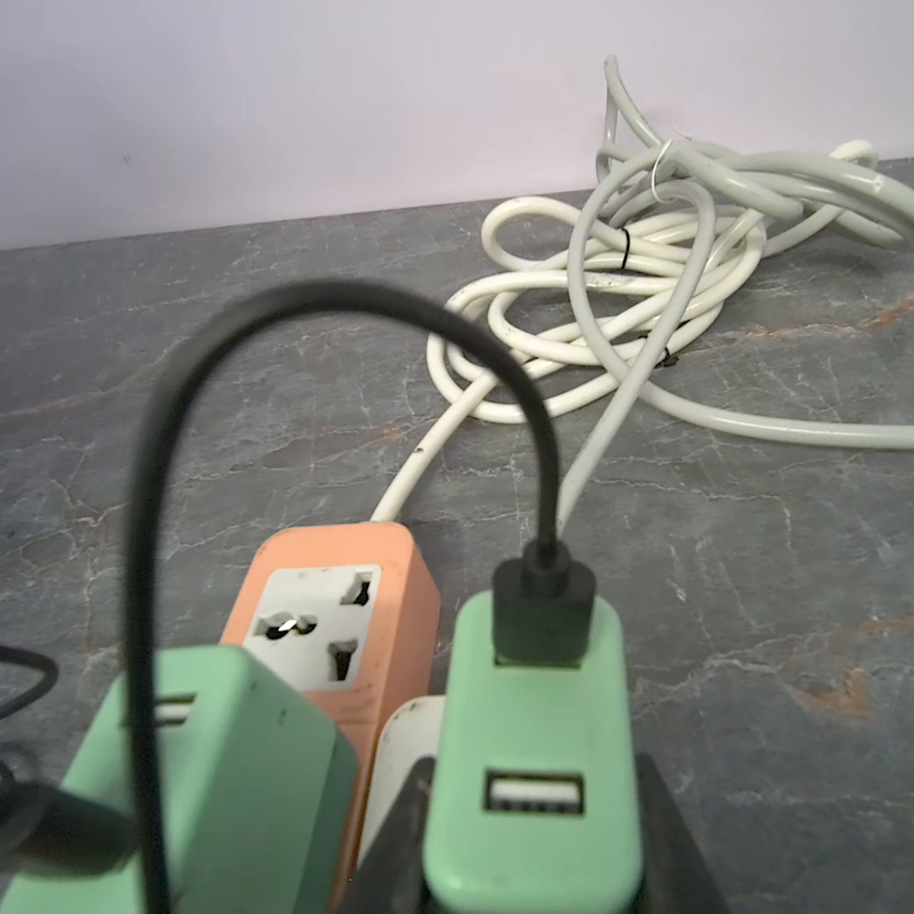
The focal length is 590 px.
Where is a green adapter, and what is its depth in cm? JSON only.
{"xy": [534, 679], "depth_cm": 8.2}
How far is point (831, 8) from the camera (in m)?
0.324
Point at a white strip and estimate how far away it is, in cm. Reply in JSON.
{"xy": [409, 724], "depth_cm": 12.9}
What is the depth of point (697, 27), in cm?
33.7
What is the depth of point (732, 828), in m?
0.137
